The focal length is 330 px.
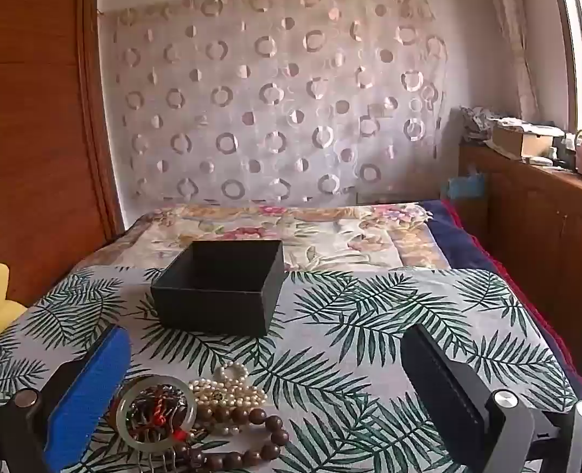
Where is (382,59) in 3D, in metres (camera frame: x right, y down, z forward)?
(0.612, -1.136, 1.895)

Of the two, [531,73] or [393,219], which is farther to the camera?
[531,73]

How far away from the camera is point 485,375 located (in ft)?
0.841

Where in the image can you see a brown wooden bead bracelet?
(251, 439)

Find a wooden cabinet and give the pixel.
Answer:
[565,222]

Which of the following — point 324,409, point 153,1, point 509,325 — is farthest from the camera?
point 153,1

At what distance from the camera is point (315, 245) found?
1.219 m

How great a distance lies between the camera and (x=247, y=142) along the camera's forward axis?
7.068 ft

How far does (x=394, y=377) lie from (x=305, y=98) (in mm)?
2033

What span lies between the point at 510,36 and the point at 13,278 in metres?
2.732

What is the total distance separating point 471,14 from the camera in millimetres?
1708

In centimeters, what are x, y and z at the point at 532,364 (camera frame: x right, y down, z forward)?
(24.4, 12.6, 25.1)

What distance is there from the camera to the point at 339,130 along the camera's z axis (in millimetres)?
2104

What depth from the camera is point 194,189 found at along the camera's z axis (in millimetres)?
2292

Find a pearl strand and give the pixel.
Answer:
[232, 390]

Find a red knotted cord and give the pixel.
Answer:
[159, 408]

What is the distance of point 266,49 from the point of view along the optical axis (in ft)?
6.294

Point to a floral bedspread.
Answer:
[268,233]

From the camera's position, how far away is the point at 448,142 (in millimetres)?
2071

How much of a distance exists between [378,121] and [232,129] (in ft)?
3.163

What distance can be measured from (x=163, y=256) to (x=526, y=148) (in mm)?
1772

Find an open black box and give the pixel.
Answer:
[222, 285]
